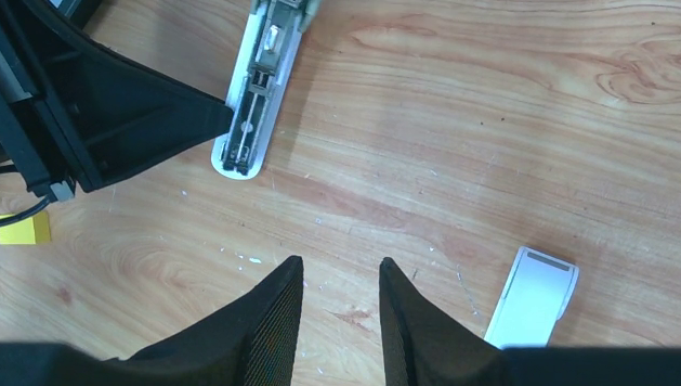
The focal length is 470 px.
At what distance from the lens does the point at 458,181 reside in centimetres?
23.7

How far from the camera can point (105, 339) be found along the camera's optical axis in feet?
1.214

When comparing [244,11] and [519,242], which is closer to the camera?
[519,242]

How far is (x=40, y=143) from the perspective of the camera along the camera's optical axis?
21.5 cm

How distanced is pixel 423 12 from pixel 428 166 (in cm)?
7.8

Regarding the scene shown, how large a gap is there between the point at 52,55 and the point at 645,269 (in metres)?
0.281

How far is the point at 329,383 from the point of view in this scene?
0.924ft

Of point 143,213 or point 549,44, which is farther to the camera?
point 143,213

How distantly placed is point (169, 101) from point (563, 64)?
19.5cm

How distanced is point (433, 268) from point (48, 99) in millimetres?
199

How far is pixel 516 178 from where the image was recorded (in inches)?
8.82

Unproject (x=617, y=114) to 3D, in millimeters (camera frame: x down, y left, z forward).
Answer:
(-35, -124, 203)

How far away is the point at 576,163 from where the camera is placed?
0.212 m

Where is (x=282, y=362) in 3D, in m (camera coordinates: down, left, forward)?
(0.040, 0.014, 0.108)

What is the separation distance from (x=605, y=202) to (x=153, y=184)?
28.2 centimetres

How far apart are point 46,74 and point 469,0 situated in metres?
0.197

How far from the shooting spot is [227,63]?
295 mm

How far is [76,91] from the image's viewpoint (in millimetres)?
223

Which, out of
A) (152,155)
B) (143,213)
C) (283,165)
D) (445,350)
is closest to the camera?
(445,350)

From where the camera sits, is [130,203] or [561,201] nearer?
[561,201]

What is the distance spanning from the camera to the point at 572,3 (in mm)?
208

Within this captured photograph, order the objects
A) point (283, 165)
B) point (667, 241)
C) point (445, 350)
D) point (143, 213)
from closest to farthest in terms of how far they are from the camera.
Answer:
1. point (445, 350)
2. point (667, 241)
3. point (283, 165)
4. point (143, 213)

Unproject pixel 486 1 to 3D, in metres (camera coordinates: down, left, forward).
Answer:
(-0.092, -0.071, 0.224)
